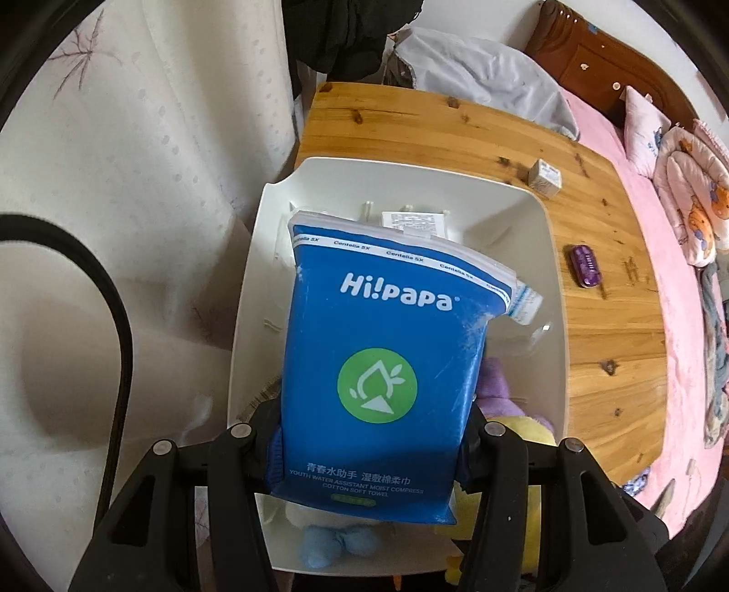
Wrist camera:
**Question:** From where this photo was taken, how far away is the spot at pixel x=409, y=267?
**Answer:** 0.081 meters, roughly.

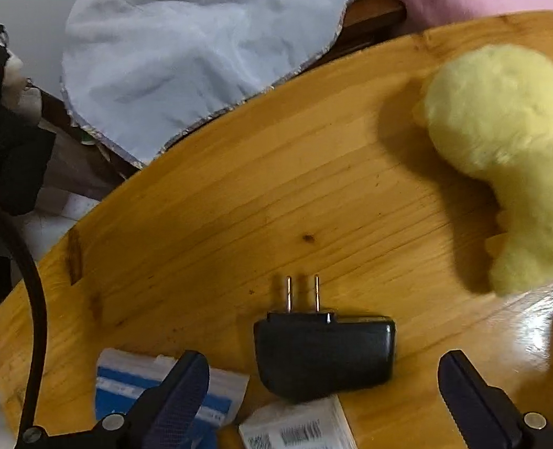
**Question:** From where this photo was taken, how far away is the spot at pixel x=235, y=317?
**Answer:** 0.149 meters, roughly.

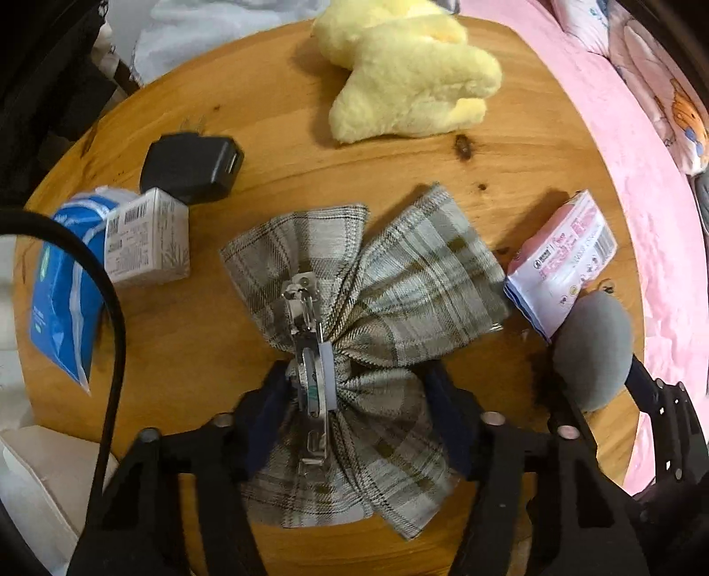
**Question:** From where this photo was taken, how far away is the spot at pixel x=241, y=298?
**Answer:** 0.130 meters, roughly.

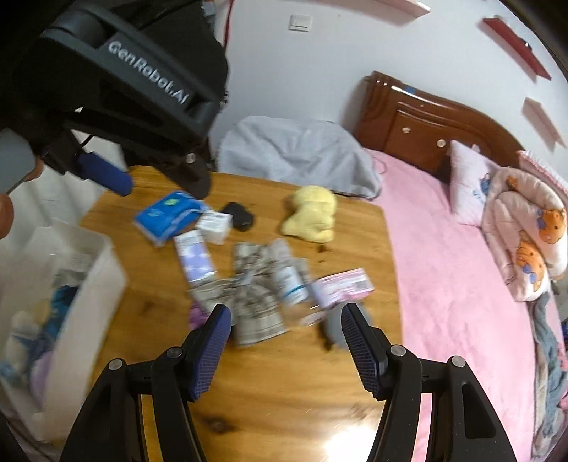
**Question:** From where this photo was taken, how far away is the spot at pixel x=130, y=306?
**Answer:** 0.241 meters, roughly.

